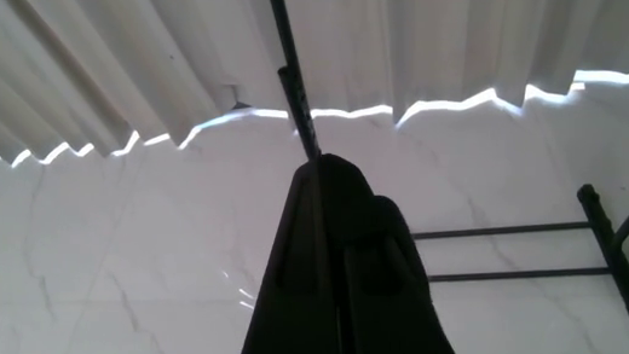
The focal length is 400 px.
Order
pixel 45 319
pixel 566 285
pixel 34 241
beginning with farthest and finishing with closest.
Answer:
pixel 34 241 → pixel 45 319 → pixel 566 285

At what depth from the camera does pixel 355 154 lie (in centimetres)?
146.1

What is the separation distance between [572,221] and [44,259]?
1.813m

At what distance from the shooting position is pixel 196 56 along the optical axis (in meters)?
1.444

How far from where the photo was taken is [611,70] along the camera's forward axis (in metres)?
1.458

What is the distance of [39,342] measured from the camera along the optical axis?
119.8 cm

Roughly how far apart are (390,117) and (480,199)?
0.474m

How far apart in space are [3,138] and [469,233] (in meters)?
2.011

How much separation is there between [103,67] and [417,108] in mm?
1208

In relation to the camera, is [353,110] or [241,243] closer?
[241,243]

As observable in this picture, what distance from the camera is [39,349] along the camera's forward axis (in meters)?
1.181

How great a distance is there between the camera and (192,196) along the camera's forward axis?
1487 mm

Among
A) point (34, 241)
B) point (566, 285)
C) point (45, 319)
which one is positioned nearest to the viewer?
point (566, 285)

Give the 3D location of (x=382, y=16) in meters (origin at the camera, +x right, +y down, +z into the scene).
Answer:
(0.220, -0.521, 1.291)

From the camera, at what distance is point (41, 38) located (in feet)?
4.280

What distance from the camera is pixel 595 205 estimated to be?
3.844 feet

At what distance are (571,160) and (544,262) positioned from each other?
39.1 cm

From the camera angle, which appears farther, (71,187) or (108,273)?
(71,187)

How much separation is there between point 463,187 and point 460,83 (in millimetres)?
440

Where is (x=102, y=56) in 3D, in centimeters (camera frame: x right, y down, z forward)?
(-77.0, -44.0, 137.8)

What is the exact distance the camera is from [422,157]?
1.420 metres

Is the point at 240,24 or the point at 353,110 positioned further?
the point at 353,110

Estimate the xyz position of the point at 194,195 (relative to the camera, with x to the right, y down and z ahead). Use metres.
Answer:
(-0.464, 0.070, 1.490)
